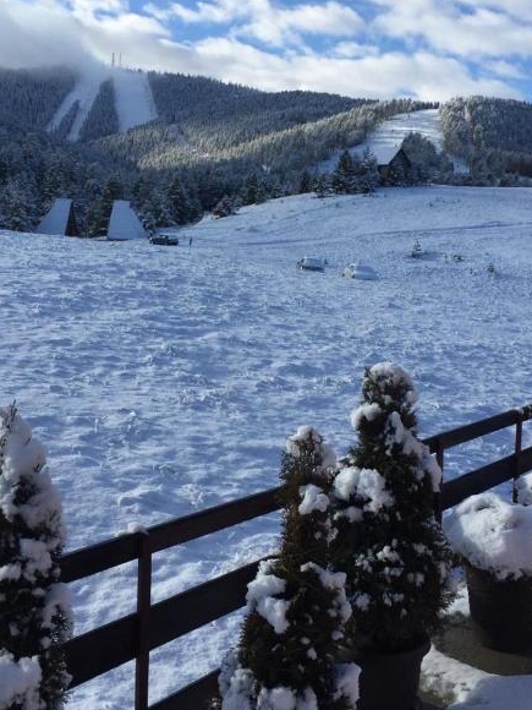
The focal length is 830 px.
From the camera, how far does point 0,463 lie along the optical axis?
8.01 ft

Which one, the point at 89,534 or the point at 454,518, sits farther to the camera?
the point at 89,534

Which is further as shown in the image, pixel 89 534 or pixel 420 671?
pixel 89 534

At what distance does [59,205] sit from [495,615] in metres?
58.0

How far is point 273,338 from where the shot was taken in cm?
1558

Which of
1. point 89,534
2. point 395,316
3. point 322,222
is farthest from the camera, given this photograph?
point 322,222

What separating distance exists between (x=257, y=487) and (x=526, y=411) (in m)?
3.30

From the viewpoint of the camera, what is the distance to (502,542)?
472 centimetres

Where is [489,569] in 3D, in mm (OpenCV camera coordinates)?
(1269, 1214, 4739)

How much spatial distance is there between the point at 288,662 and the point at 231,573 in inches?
34.8

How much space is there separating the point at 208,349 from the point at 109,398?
11.7 feet

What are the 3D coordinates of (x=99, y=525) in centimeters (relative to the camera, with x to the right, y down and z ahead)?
(-144, 148, 735)

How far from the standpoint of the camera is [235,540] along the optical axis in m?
7.42

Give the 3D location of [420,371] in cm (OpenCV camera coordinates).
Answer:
(261, 28, 1406)

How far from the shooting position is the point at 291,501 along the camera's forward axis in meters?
3.20

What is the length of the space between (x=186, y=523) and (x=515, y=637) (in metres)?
2.46

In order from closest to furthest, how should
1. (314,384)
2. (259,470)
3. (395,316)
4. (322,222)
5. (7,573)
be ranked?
(7,573), (259,470), (314,384), (395,316), (322,222)

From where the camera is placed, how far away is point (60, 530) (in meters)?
2.50

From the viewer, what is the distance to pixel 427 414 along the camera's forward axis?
449 inches

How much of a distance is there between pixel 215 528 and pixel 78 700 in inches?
83.6

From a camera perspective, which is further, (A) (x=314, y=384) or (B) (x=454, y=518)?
(A) (x=314, y=384)

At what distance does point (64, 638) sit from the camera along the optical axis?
2530 millimetres

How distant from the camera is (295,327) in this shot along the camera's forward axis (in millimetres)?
17075
